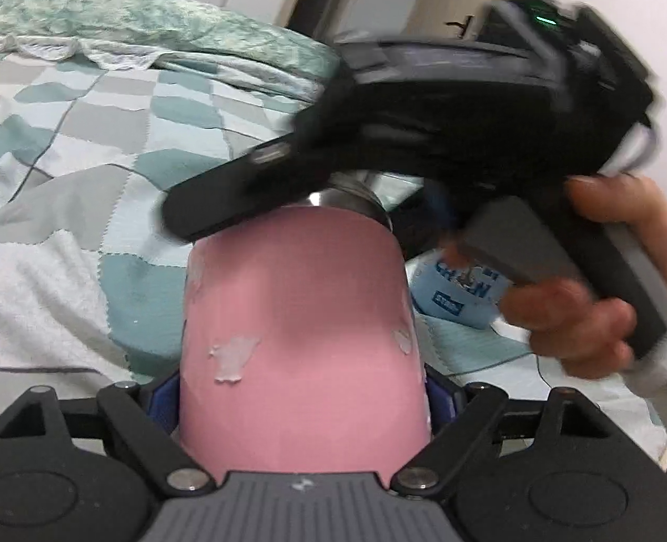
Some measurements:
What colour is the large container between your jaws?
Pink

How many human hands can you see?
One

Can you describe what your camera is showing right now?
A worn pink container with a metallic rim is right in front of me, between the dark jaws at the bottom of my view. Behind it is a bed with a patchwork-style checked cover, with a printed cup lying on it. On the right, someone's hand is holding a black device that reaches across the top of the container.

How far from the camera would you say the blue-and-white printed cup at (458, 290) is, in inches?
11.0

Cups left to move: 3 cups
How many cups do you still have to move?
3 cups

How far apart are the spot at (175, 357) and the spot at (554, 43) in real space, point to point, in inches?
8.3

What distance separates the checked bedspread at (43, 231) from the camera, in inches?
7.1

